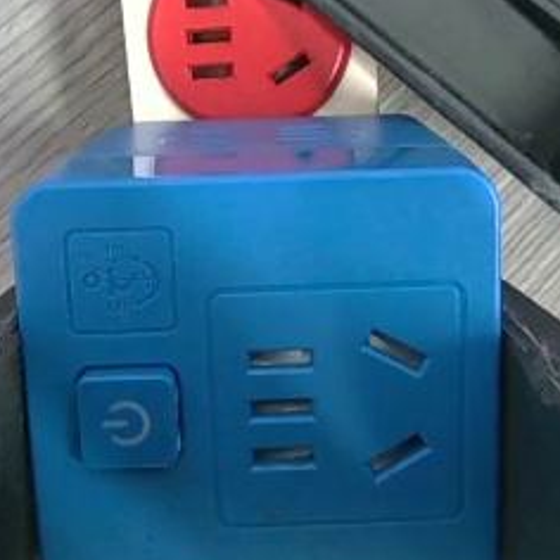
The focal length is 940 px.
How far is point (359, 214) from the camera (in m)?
0.110
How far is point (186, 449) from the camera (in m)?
0.112
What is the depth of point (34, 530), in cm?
11.8
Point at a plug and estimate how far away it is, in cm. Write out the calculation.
Position in the image: (259, 302)
Endpoints: (24, 378), (496, 362)
Span in the image = sqrt((496 - 24)^2 + (378 - 362)^2) = 472 px
Real span ≈ 5.7 cm
Distance = focal length * real span / span in the image = 940 * 5.7 / 472 = 11.4 cm
